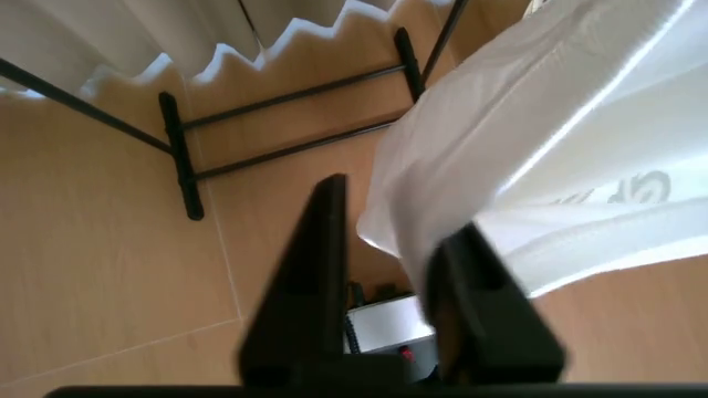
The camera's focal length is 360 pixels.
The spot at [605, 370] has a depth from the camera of 98.2 cm.
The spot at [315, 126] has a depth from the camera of 112.5 cm.
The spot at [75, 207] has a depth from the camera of 109.1 cm.
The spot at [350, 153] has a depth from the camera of 110.9 cm.
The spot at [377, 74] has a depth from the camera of 113.8 cm.
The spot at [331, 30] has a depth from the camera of 117.3 cm.
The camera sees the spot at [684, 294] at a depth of 101.2 cm.
